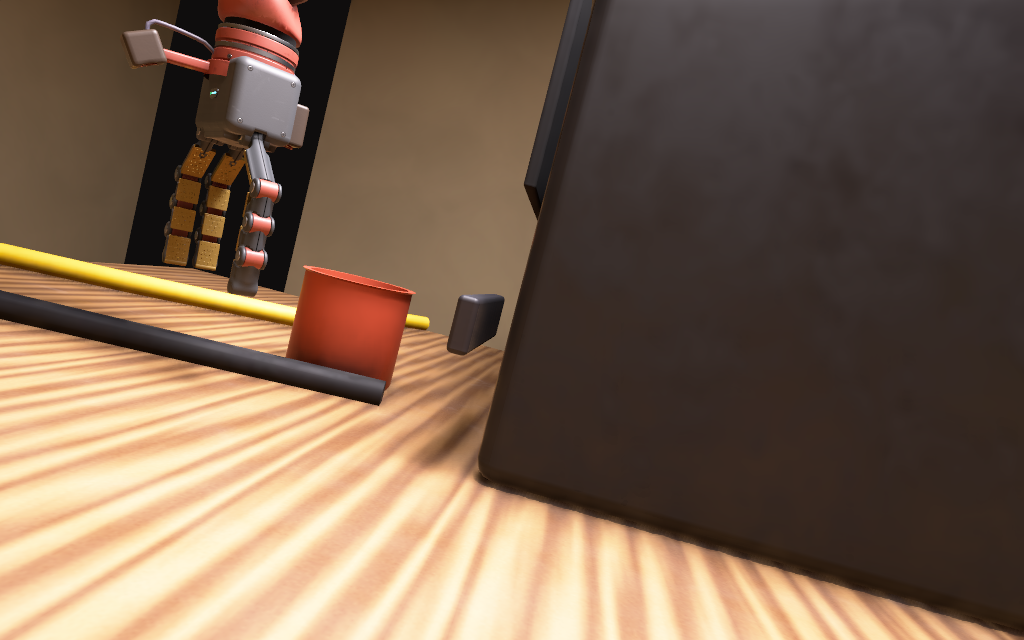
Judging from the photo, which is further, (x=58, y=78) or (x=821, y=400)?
(x=58, y=78)

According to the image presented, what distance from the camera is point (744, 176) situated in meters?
0.393

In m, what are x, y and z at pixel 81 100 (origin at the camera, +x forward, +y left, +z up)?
(2.258, 1.552, 0.791)

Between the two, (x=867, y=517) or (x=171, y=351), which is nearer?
(x=867, y=517)

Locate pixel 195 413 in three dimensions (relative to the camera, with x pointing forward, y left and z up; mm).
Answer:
(414, 209, -62)

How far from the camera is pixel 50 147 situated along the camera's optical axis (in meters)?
2.182

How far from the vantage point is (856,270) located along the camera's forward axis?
0.390m

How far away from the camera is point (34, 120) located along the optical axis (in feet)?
6.871

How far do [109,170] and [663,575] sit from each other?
2.803m

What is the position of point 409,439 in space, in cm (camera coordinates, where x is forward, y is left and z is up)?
(47.8, 7.8, -9.1)

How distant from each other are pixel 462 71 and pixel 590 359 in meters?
2.245

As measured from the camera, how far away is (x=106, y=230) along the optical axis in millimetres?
2539

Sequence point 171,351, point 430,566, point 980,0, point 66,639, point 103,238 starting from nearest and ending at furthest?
1. point 66,639
2. point 430,566
3. point 980,0
4. point 171,351
5. point 103,238

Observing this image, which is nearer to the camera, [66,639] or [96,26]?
[66,639]

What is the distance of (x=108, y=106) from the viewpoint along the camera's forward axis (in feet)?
7.829

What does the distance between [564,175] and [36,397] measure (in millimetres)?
347

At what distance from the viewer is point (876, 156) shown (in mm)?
386

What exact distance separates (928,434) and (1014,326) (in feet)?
0.272

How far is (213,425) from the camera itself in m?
0.401

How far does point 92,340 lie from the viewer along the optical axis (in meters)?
0.528

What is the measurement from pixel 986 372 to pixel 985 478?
66 millimetres

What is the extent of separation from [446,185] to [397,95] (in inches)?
15.69

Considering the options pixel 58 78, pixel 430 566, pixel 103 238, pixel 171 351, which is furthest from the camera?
pixel 103 238
